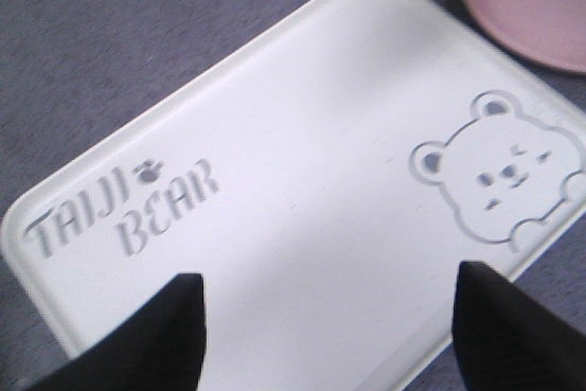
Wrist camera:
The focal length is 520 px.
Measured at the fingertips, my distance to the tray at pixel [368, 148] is 11in.
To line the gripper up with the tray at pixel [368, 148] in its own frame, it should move 1in to the right and 2in down.
